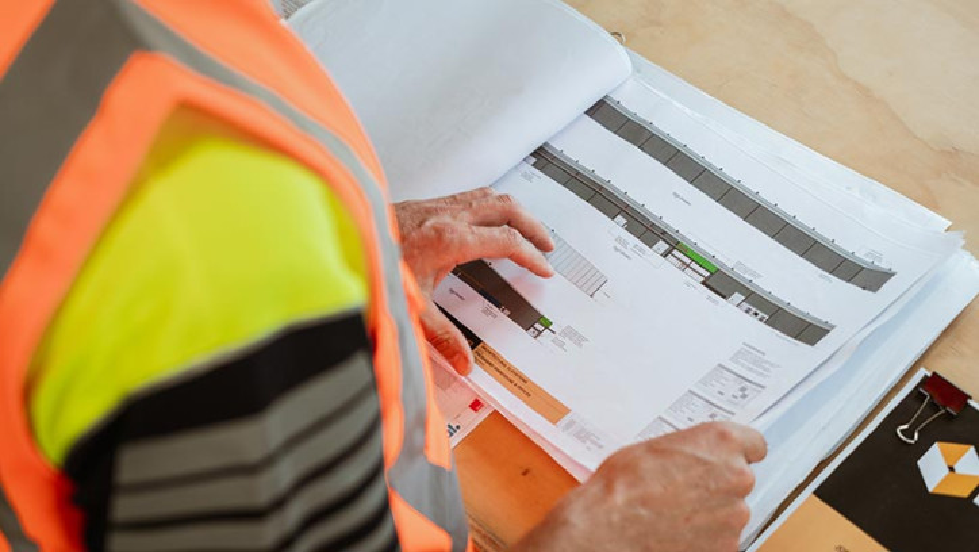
true width of the binder clip: 31 millimetres
the white paper sheet located at (667,299) distance from lens: 1093 millimetres
